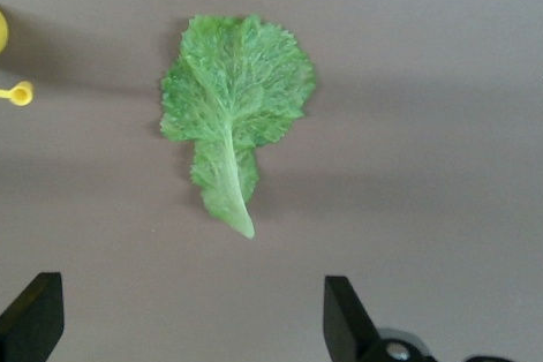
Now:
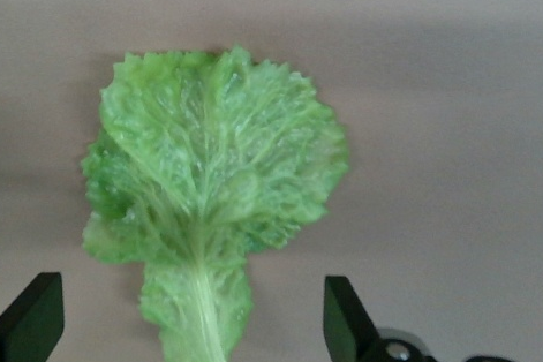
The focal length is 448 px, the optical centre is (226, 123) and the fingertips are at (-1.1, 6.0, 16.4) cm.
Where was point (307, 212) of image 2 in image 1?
[291, 112]
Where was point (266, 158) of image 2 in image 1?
[268, 80]
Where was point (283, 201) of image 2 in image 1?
[277, 103]
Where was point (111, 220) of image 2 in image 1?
[175, 118]
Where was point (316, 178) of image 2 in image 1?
[296, 91]
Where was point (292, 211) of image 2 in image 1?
[282, 110]
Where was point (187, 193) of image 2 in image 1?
[224, 97]
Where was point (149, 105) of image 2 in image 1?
[205, 44]
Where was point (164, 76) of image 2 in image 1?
[212, 30]
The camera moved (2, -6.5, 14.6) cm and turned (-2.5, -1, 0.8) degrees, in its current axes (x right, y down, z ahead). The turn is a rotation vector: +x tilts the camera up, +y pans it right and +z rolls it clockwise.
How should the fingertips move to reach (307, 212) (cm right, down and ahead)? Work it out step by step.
Match in image 1: (291, 112)
Lens distortion: small
Without the rotation = (291, 112) rotated by (2.5, 1, -0.8) degrees = (299, 91)
Parallax in y = 91 - 212 = -121 px
Pixels from centre = 91 - 123 = -32 px
Depth = (focal length * move down - pixels from centre * move ahead) / parallax = (448 * (-6.5) - (-32) * 14.6) / (-121) = (-2912 - (-467.2)) / (-121) = -2444.8 / (-121) = 20.2 cm
Right of the camera = (x - centre x) * depth / focal length = (307 - 226) * 20.2 / 448 = 3.7 cm
Down from the camera = (y - centre y) * depth / focal length = (212 - 123) * 20.2 / 448 = 4.0 cm
Offset = (right, down, depth) - fingertips = (3.7, 4.0, 20.2) - (-1.1, 6.0, 16.4) = (4.8, -2.0, 3.8) cm
Between the fingers? no
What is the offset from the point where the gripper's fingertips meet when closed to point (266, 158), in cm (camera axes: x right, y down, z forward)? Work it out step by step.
Match in image 1: (268, 80)
Lens distortion: small
Without the rotation = (268, 80) rotated by (2.5, 1, -0.8) degrees = (275, 59)
Parallax in y = 59 - 158 = -99 px
Pixels from centre = 59 - 123 = -64 px
Depth = (focal length * move down - pixels from centre * move ahead) / parallax = (448 * (-6.5) - (-64) * 14.6) / (-99) = (-2912 - (-934.4)) / (-99) = -1977.6 / (-99) = 20.0 cm
Right of the camera = (x - centre x) * depth / focal length = (266 - 226) * 20.0 / 448 = 1.8 cm
Down from the camera = (y - centre y) * depth / focal length = (158 - 123) * 20.0 / 448 = 1.6 cm
Offset = (right, down, depth) - fingertips = (1.8, 1.6, 20.0) - (-1.1, 6.0, 16.4) = (2.9, -4.4, 3.6) cm
Between the fingers? no
